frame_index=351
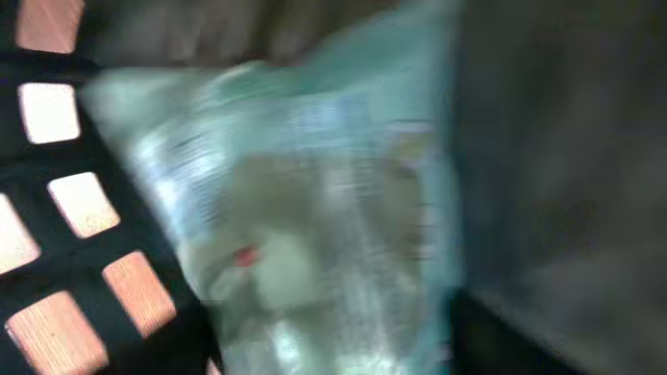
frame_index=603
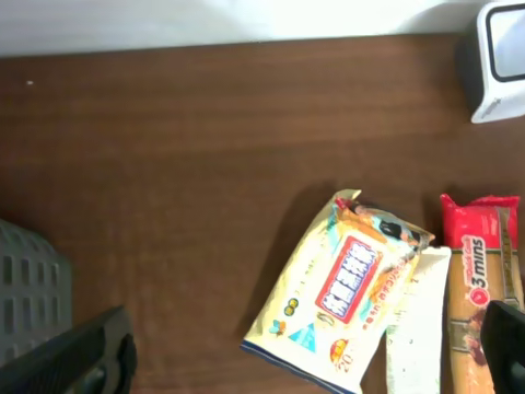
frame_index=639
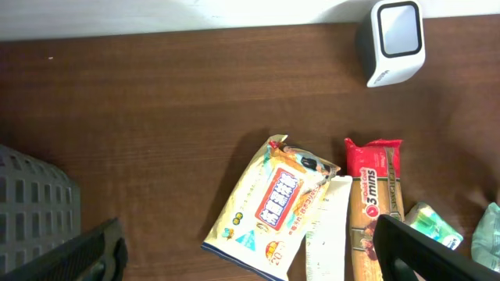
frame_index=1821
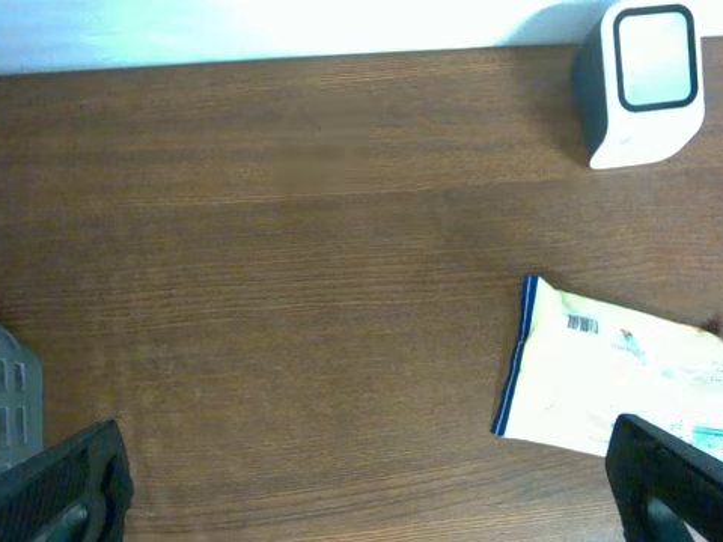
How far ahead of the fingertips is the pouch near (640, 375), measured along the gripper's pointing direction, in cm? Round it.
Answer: 27cm
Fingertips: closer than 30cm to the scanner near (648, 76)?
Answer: no
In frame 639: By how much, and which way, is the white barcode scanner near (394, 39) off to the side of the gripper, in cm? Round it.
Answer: 23cm to the right
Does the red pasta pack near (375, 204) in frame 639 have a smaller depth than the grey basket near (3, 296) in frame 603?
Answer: no
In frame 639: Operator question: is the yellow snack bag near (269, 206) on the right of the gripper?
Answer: yes
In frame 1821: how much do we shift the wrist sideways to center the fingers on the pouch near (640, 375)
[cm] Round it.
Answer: 23cm to the right
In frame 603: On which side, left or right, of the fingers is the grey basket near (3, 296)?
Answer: left
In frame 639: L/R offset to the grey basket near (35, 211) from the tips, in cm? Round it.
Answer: 25cm to the left
